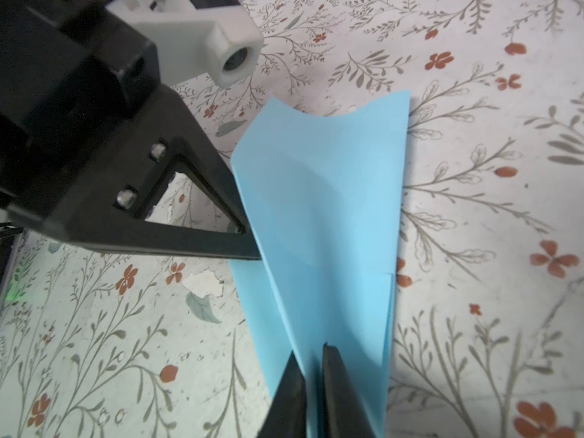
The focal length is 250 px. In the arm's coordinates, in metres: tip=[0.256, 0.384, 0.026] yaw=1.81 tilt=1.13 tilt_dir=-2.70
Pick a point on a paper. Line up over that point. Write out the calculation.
Paper: pixel (328, 213)
Spot straight below the gripper: (314, 361)
Offset right in the picture ≈ 0.007 m
Offset up in the picture ≈ 0.064 m
Picture right, in the arm's axes = (cos(yaw), sin(yaw)) = (cos(1.81), sin(1.81)) = (-0.237, 0.972)
Picture up, in the arm's axes = (-sin(yaw), cos(yaw)) = (-0.972, -0.237)
Move = offset right × picture right + offset up × picture up = 0.007 × (-0.237, 0.972) + 0.064 × (-0.972, -0.237) = (-0.064, -0.008) m
New position = tip + move = (0.256, 0.384) + (-0.064, -0.008) = (0.192, 0.376) m
Length of the move = √((-0.064)² + (-0.008)²) = 0.064 m
Lined up already (within 0.02 m)? 0.064 ≥ 0.02, so no
